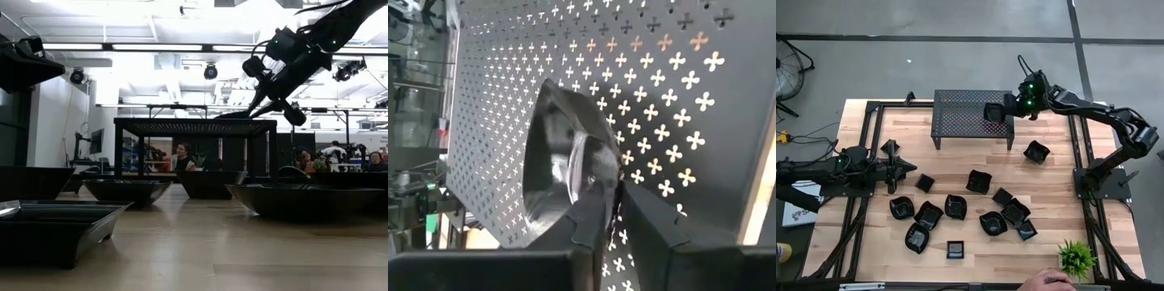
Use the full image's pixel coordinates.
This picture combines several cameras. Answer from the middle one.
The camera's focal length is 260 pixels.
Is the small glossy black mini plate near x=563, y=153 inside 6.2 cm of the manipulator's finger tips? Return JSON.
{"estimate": true}
